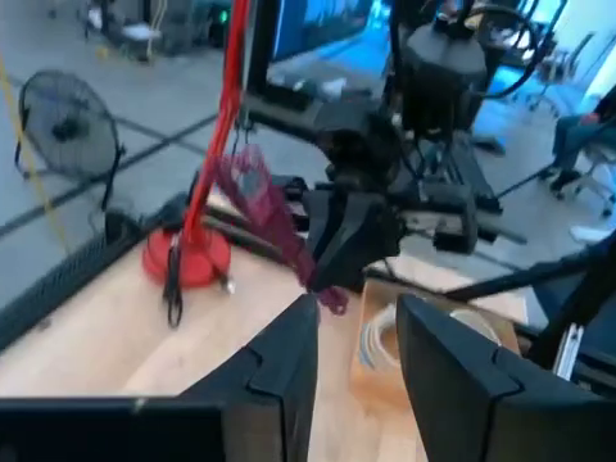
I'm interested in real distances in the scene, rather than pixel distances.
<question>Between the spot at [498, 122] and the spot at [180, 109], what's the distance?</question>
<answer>11.0 feet</answer>
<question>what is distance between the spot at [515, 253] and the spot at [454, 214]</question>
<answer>8.6 feet</answer>
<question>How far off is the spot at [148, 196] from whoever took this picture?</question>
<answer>8.1 feet</answer>
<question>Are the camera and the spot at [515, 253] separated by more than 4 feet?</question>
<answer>yes</answer>
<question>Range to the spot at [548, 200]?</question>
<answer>11.1 feet</answer>
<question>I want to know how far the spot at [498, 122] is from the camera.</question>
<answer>15.0 feet</answer>
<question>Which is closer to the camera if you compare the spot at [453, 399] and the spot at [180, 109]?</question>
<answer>the spot at [453, 399]</answer>
